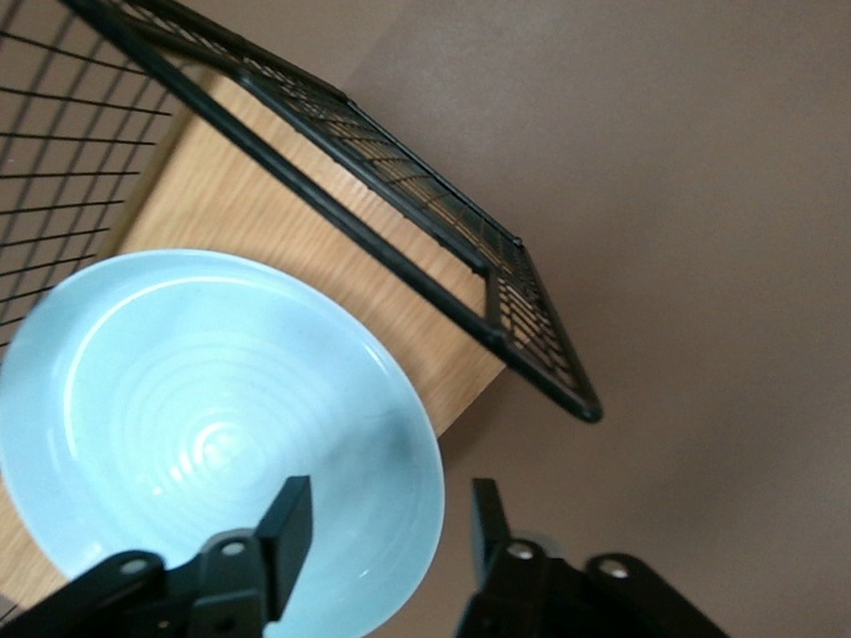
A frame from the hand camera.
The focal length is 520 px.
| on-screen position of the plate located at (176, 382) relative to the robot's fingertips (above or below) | above |
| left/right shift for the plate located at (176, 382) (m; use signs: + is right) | -0.092 |
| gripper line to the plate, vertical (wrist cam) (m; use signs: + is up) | 0.029 |
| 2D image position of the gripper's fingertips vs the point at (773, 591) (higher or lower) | higher |
